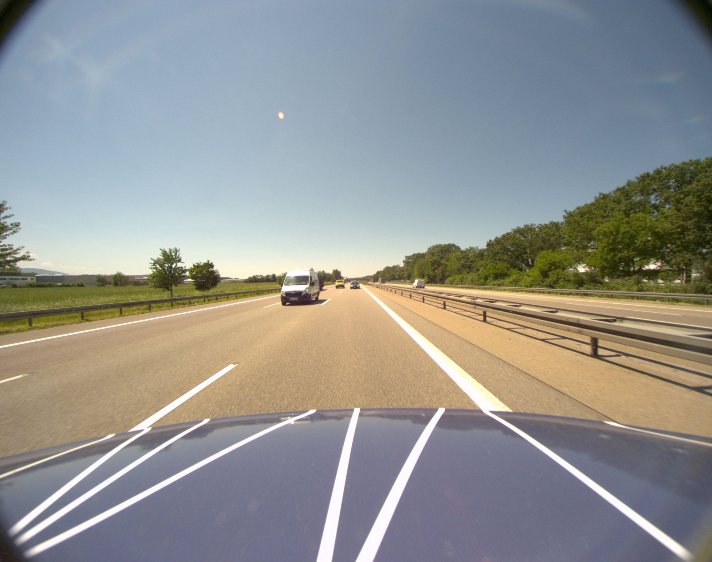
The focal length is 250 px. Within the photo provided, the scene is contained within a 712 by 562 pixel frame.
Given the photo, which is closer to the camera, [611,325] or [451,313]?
[611,325]

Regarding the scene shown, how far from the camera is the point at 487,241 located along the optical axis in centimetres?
6219

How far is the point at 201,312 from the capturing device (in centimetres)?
1555

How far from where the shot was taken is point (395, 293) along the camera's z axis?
28919 mm

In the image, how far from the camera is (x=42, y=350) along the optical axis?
7.19 meters

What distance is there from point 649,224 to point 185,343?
39.9 meters

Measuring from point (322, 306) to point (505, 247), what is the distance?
57.3 m

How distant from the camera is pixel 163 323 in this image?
11.6 m

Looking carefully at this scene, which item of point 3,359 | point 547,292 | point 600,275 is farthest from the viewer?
point 547,292

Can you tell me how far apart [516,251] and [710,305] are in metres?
45.4

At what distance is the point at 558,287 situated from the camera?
3061 cm

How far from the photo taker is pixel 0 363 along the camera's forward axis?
595 centimetres

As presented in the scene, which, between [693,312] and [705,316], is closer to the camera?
[705,316]

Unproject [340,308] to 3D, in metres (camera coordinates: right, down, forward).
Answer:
(-1.00, 1.48, 15.06)

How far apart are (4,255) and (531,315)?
25.3m

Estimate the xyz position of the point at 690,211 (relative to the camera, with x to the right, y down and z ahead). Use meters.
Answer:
(24.36, -5.26, 18.25)

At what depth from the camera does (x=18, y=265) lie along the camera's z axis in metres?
14.3

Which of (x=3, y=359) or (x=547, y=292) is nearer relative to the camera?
(x=3, y=359)

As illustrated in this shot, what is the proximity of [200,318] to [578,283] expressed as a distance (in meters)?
35.9

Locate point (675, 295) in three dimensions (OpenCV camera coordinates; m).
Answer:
(22.22, 0.82, 17.45)

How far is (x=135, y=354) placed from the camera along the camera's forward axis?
6.37 meters

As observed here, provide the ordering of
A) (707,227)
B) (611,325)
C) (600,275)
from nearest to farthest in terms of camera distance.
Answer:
(611,325) → (707,227) → (600,275)

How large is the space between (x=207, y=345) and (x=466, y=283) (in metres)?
58.7
